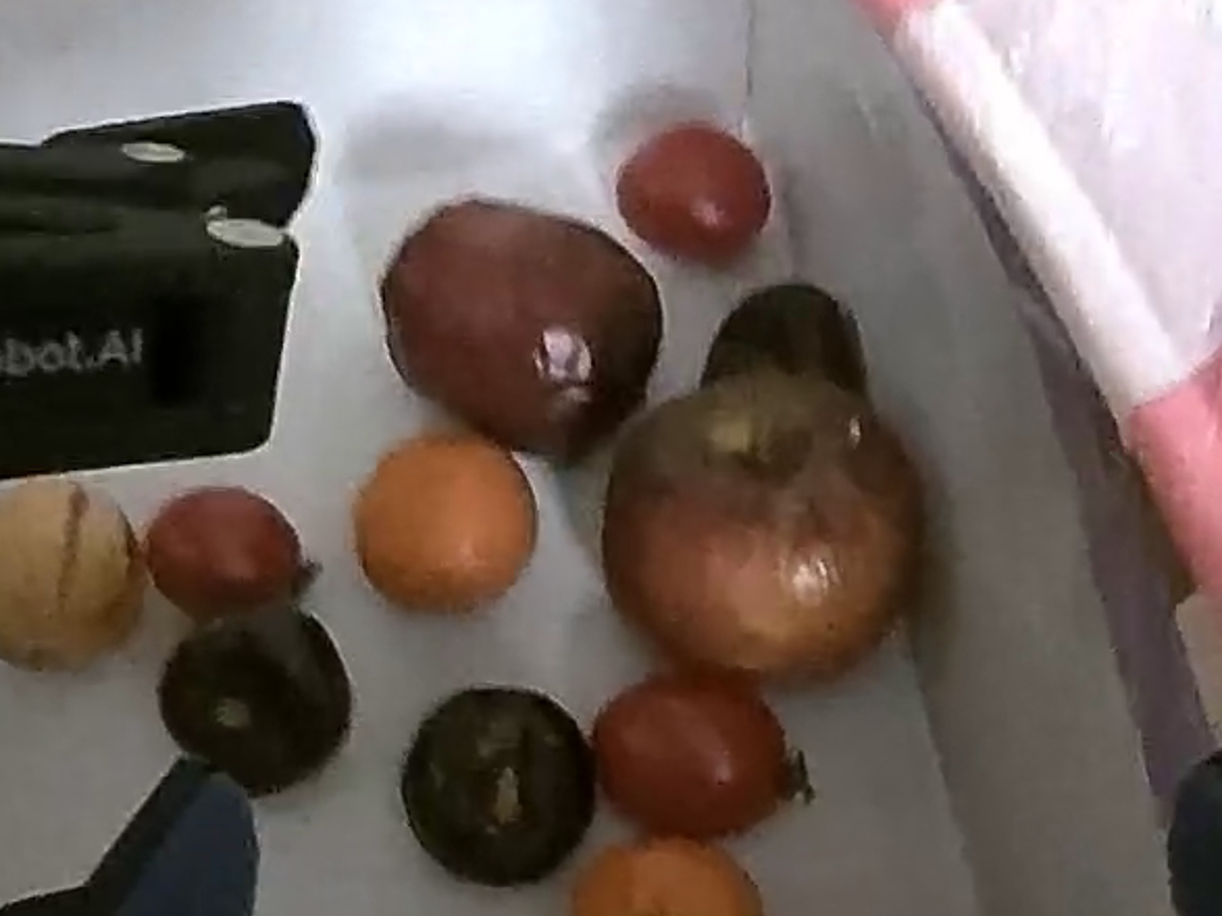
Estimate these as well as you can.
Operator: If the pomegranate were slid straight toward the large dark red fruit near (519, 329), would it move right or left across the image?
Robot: Left
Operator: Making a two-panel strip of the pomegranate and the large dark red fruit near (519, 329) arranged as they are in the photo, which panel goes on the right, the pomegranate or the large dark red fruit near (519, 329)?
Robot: The pomegranate
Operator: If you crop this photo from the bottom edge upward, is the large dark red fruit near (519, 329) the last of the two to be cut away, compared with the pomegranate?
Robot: Yes
